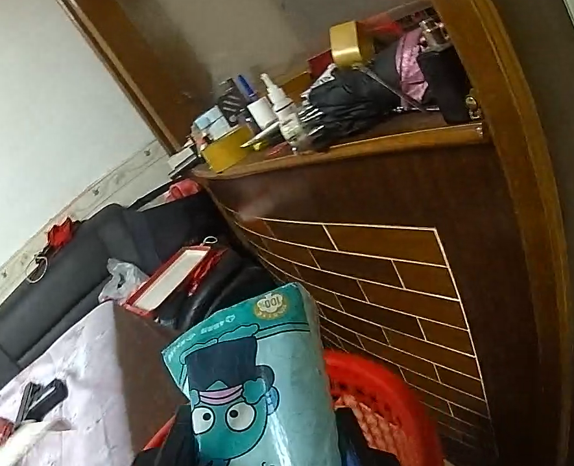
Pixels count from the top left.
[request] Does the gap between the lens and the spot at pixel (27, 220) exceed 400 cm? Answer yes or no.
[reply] No
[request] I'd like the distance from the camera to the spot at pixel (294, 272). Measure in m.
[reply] Roughly 0.82 m.
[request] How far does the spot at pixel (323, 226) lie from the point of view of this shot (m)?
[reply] Maybe 0.59 m.
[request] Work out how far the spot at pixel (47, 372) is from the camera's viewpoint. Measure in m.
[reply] The depth is 0.60 m.
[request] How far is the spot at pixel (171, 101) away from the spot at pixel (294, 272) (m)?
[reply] Close to 0.83 m.
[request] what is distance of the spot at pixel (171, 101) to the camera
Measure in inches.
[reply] Around 51 in.
